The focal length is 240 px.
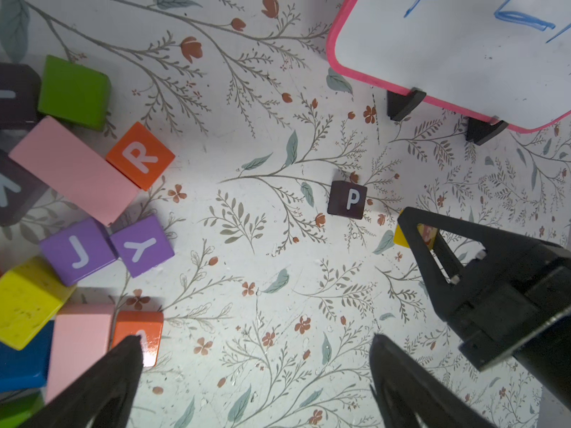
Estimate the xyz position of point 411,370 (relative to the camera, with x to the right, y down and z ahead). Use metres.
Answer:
(0.037, 0.043, 0.075)

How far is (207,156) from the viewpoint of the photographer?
177 millimetres

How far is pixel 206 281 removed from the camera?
185 millimetres

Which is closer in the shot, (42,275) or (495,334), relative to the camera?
(42,275)

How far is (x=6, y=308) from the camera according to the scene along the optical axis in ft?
0.354

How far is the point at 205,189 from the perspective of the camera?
17.8 cm

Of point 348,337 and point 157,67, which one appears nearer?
point 157,67

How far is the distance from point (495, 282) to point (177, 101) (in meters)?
0.227

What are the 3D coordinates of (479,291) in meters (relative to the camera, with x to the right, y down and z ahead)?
(0.115, 0.044, 0.157)

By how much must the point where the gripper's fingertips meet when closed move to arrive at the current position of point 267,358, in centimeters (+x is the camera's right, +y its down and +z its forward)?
(-0.8, 7.3, 12.2)

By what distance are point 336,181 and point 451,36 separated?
130 millimetres

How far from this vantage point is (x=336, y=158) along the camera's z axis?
0.232 metres

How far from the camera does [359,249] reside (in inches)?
10.10

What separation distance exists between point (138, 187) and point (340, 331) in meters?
0.228

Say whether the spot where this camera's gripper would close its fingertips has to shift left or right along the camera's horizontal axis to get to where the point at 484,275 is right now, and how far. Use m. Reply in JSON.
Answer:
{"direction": "right", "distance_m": 0.128}

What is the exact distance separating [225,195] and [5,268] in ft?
0.460

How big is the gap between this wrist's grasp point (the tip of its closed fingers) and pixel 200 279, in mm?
105

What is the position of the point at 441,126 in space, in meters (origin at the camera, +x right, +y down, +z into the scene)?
(0.180, -0.095, 0.298)

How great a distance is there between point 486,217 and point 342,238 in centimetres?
24.7

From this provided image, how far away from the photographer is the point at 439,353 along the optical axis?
34.2 cm

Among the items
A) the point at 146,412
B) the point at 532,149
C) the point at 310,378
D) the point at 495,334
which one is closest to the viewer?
the point at 495,334

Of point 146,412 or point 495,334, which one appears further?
point 146,412

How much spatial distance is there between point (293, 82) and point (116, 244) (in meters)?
0.179

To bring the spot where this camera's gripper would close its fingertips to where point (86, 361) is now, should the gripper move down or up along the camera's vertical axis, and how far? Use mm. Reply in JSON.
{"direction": "down", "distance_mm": 37}

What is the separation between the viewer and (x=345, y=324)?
0.845ft

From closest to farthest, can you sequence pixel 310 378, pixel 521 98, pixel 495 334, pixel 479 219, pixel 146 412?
pixel 495 334, pixel 146 412, pixel 310 378, pixel 521 98, pixel 479 219

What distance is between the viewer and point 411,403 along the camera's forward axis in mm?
75
